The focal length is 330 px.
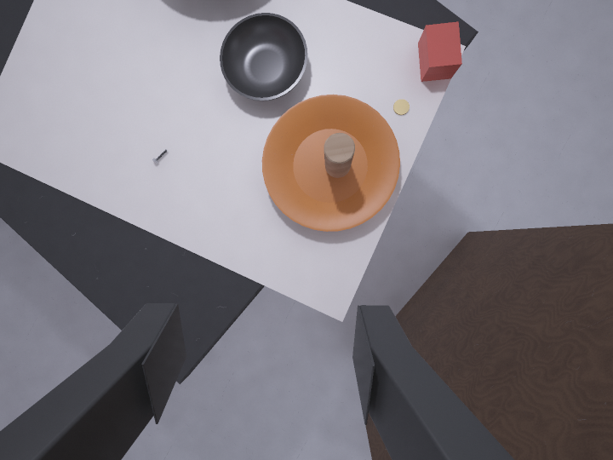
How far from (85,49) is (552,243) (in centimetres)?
80.5

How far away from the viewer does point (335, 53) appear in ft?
1.298

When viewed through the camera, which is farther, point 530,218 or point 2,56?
point 530,218

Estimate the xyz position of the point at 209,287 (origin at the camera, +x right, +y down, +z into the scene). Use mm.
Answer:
(-116, 69, 400)

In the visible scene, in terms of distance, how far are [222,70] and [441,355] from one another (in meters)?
0.638

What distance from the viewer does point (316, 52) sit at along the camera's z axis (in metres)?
0.397

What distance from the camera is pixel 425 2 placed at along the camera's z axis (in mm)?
391

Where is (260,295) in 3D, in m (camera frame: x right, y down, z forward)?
(-0.152, 0.218, 1.116)

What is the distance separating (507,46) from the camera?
1.082m

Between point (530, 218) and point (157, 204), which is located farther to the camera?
point (530, 218)

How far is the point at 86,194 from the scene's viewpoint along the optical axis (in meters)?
0.413

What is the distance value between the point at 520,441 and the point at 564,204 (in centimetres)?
93.4

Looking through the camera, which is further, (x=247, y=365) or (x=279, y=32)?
(x=247, y=365)

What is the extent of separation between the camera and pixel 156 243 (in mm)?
406

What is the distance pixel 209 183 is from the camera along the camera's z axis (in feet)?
1.319

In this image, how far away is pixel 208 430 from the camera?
3.658 ft

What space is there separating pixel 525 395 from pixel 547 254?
29.7 cm
